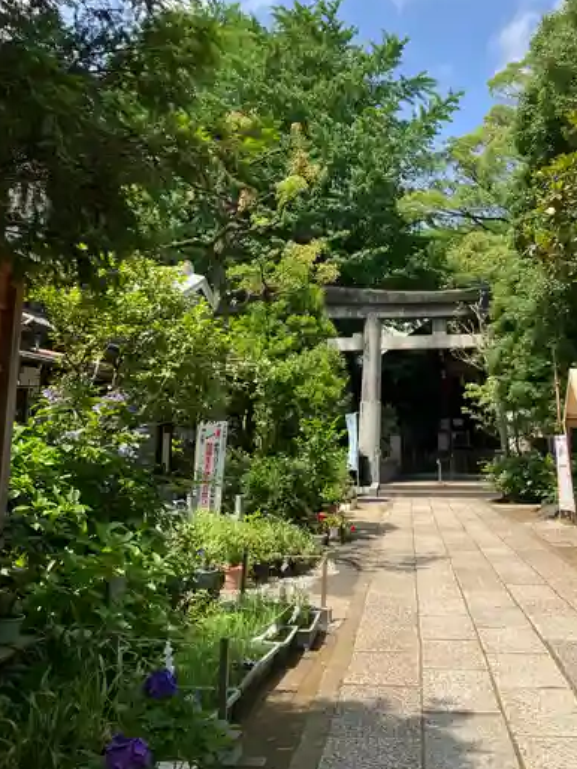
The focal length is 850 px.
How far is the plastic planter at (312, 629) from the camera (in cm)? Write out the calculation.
Edge pixels: (327, 609), (298, 648)
Physical size ≈ 37.6 cm
Apparent size = sqrt((327 - 298)^2 + (648 - 609)^2) = 49 px
Depth = focal length * physical size / apparent size = 850 * 37.6 / 49 = 652.2 cm
